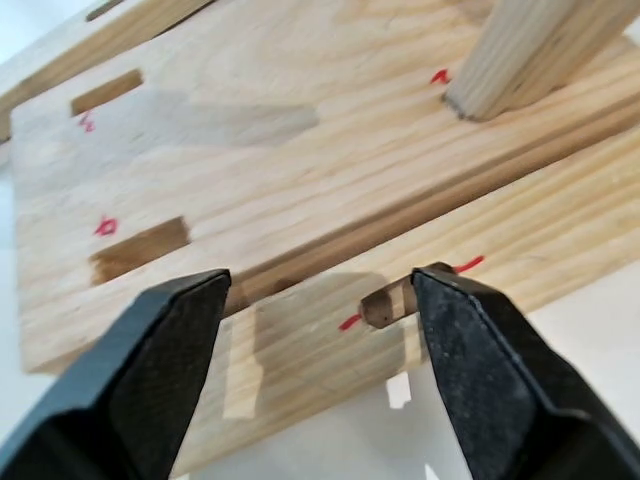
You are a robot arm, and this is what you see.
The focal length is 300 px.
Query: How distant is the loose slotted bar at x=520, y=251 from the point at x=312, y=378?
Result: I'd say 8.4 cm.
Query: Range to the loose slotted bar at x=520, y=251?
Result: Maybe 10.6 cm.
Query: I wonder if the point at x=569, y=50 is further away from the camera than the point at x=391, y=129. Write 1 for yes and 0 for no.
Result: 0
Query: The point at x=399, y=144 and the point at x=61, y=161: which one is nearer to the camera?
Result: That would be the point at x=399, y=144.
